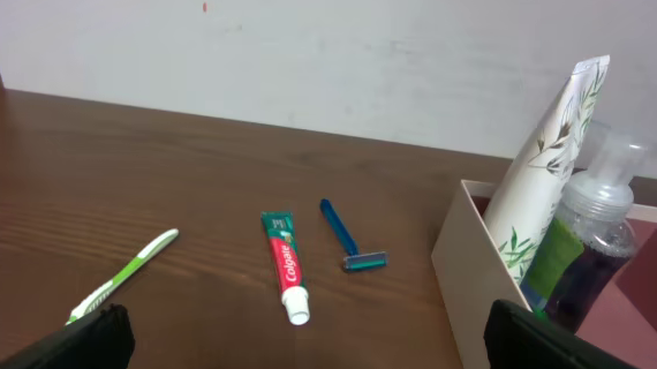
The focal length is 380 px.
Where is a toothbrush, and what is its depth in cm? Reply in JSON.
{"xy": [98, 295], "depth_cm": 28.8}
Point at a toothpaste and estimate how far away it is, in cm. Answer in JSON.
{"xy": [276, 220], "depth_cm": 38.6}
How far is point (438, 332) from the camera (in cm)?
30.2
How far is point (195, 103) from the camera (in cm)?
62.1
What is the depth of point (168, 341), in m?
0.27
